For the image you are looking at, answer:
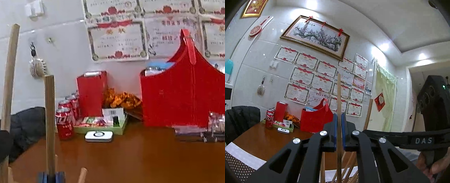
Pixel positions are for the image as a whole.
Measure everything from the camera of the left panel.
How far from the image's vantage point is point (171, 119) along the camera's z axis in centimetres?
83.2

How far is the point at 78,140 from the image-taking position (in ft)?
2.53

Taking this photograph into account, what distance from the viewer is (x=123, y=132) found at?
0.82 m

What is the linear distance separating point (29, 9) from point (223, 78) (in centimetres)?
99.1

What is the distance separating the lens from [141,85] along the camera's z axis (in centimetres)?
83.9

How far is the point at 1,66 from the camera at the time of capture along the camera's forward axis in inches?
46.29

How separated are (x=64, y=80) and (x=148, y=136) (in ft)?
1.84

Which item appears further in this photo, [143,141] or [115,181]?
[143,141]

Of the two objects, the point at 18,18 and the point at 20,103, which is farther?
the point at 20,103

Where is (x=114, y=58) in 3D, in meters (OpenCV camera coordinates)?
(0.016, -0.159, 1.025)

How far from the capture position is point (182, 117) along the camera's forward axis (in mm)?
815

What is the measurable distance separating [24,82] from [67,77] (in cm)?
28.2

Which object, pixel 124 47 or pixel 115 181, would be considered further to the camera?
pixel 124 47

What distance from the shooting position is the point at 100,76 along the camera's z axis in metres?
0.95

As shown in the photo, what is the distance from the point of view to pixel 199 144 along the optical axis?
26.87 inches

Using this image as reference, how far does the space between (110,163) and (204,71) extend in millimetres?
479

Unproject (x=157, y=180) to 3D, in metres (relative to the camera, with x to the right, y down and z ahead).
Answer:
(0.127, 0.221, 0.513)
